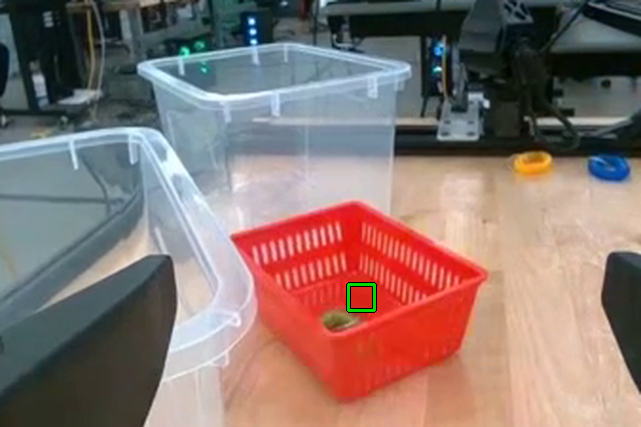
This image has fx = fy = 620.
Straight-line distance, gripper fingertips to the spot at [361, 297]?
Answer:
13.3 inches
